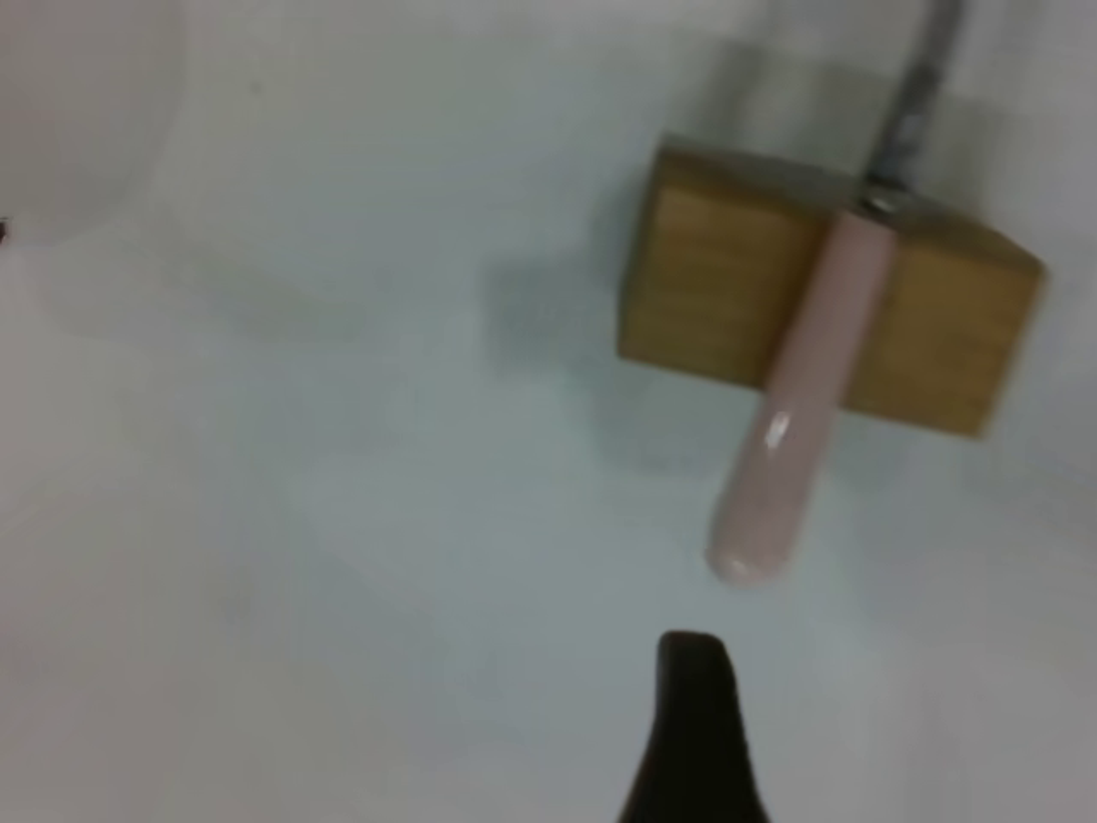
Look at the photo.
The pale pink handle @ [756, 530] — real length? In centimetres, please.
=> 6.5 cm
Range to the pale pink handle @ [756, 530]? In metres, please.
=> 0.176 m
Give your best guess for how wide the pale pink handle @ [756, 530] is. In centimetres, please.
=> 1.1 cm
